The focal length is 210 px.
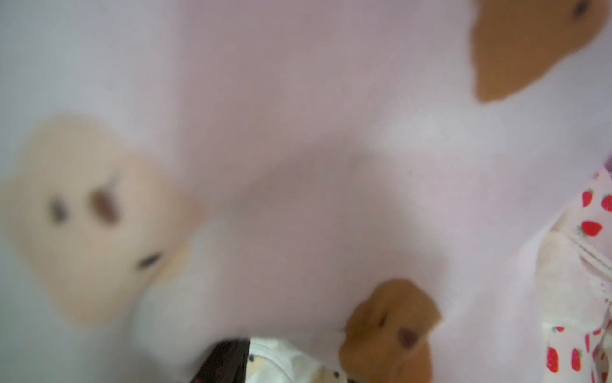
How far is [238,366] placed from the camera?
2.94 inches

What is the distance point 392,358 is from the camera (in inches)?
2.43

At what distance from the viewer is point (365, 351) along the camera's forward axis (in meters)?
0.069
